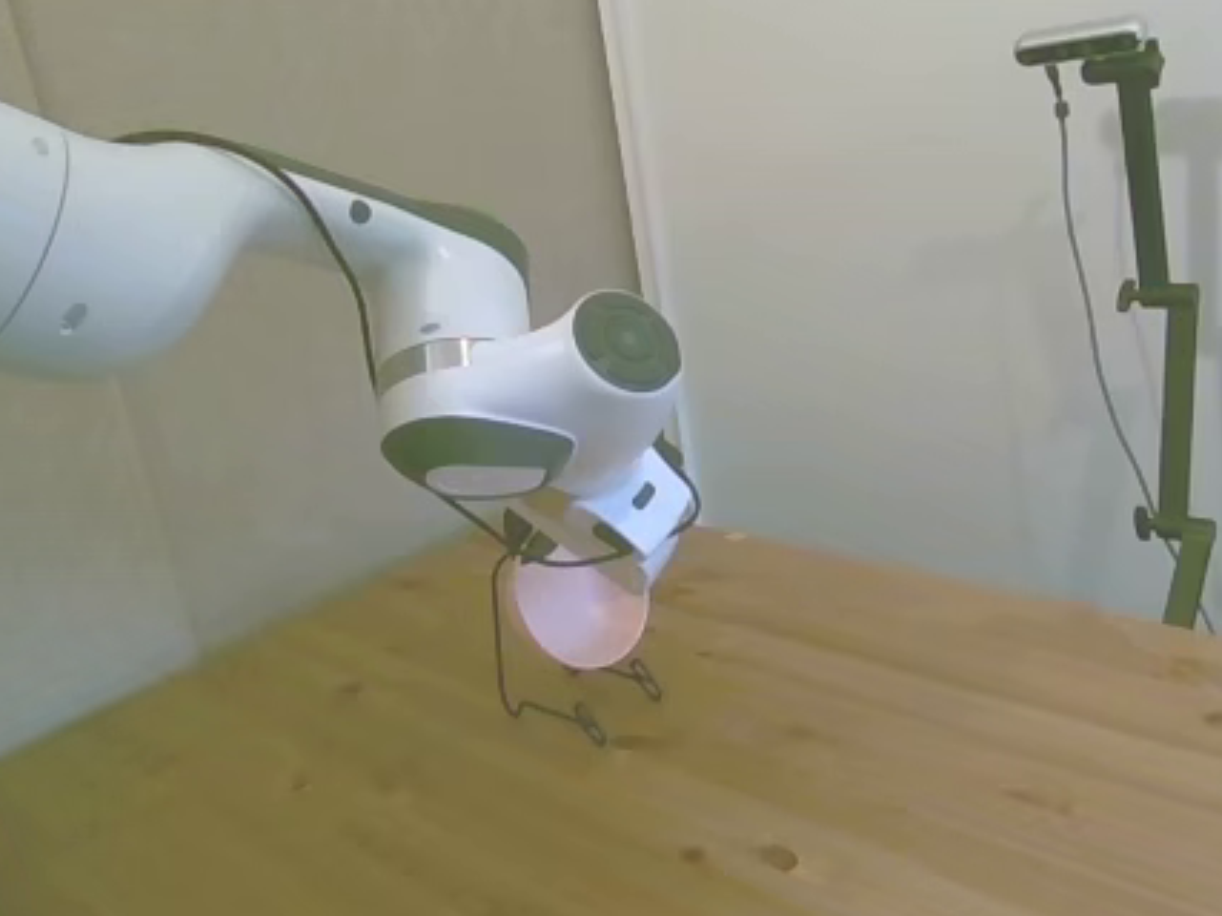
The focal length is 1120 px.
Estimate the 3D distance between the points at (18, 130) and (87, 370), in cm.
10.4
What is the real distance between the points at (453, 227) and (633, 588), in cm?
30.1
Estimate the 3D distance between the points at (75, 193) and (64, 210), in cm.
0.8
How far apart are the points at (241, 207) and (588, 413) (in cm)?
21.3
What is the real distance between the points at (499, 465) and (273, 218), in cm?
18.0
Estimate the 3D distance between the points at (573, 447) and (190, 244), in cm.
24.6
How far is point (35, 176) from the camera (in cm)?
44.8
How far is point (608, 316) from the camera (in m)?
0.650
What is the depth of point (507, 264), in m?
0.698
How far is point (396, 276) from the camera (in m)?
0.673
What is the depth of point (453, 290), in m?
0.664
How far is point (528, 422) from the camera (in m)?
0.644
